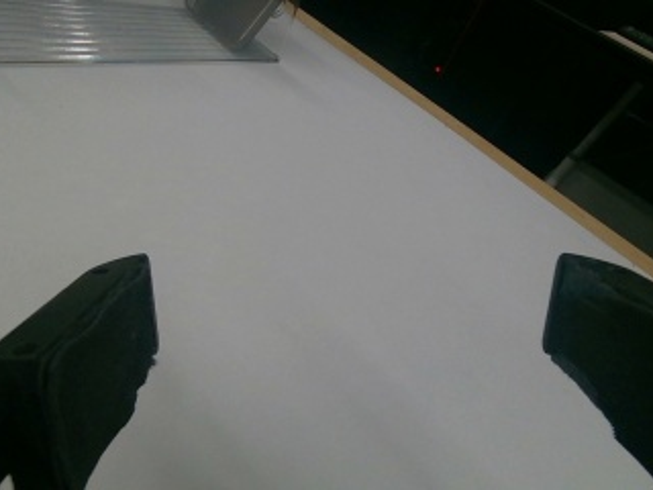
Q: Point column 339, row 384 vs point column 349, row 278, which is nearer the lens?
A: point column 339, row 384
Q: Point column 115, row 90 vs point column 205, row 337, which is nearer the lens?
A: point column 205, row 337
Q: Point column 239, row 350 vs point column 235, row 60, which is nearer the lens?
A: point column 239, row 350
